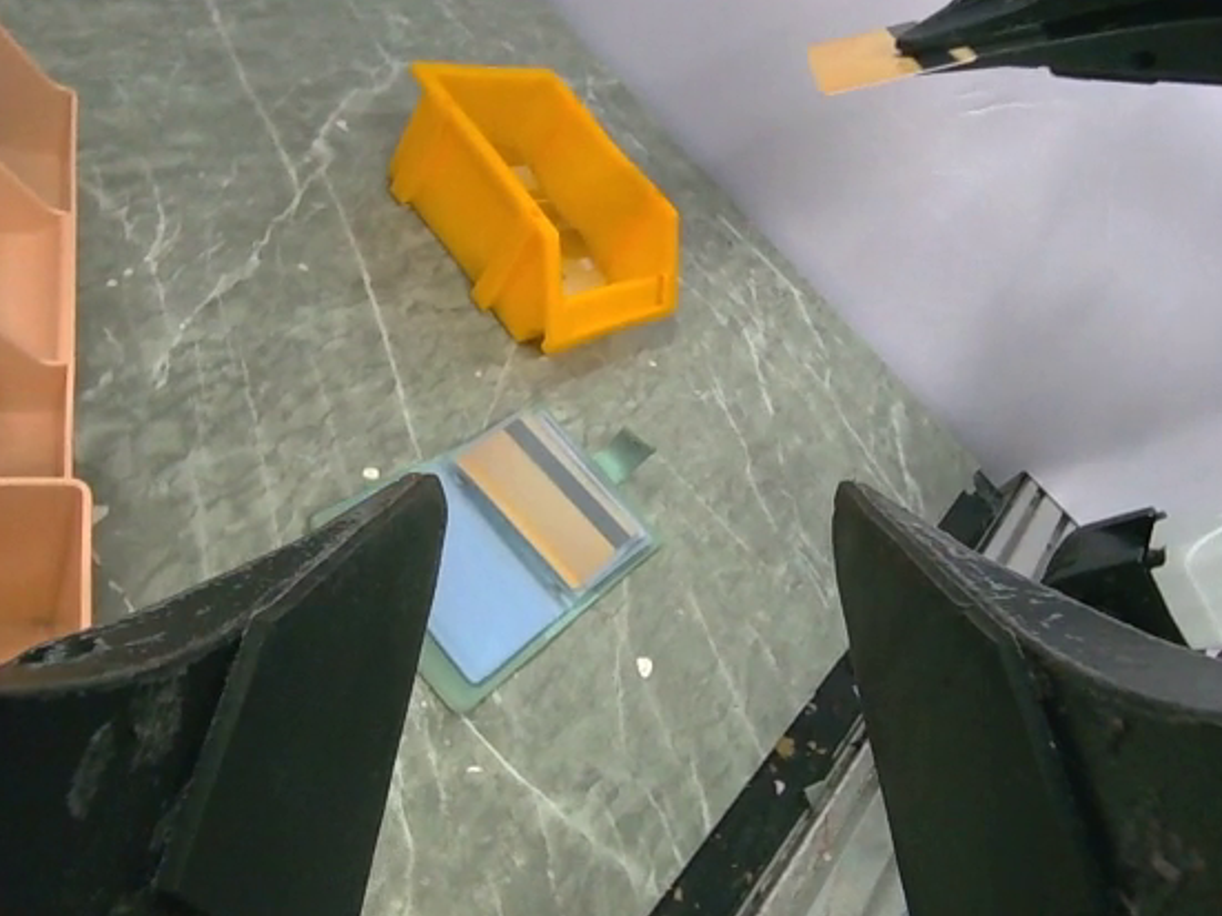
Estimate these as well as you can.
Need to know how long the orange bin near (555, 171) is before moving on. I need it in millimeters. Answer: about 198 mm
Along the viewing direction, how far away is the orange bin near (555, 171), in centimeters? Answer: about 59.2 cm
